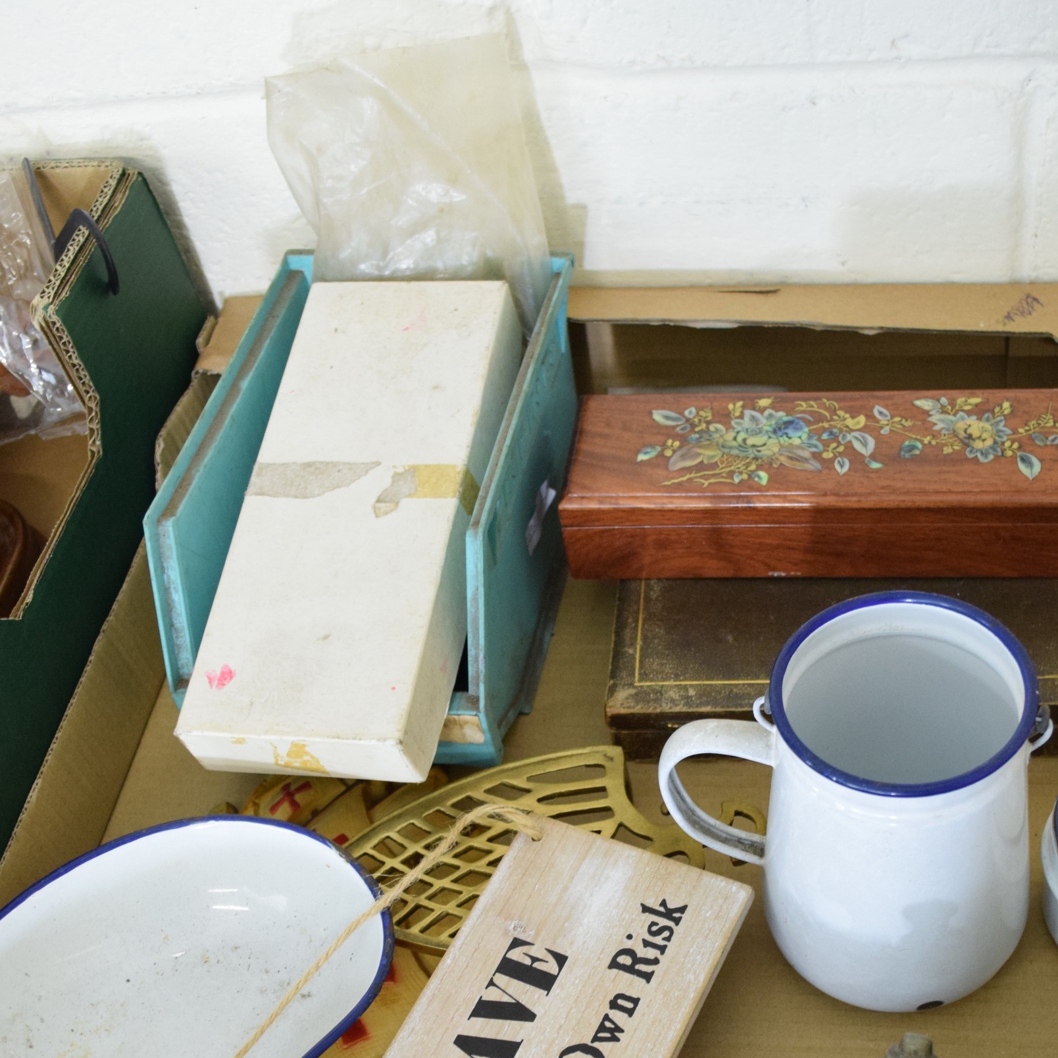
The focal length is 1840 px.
the clear plastic bag located at x=415, y=166 how wide
Roughly is fine.
Answer: 14cm.
For a 20cm opening, is the flat cardboard box located at x=356, y=535 narrow enough?
Answer: Yes.
how far is the flat cardboard box located at x=356, y=535 from the wooden box with floral decoration located at x=880, y=487 in real life
Roughly is fine.
Answer: 24cm.
Which sits in front relative to the camera, the clear plastic bag located at x=415, y=166 or the string hanger on sign located at x=289, y=995?
Answer: The string hanger on sign.
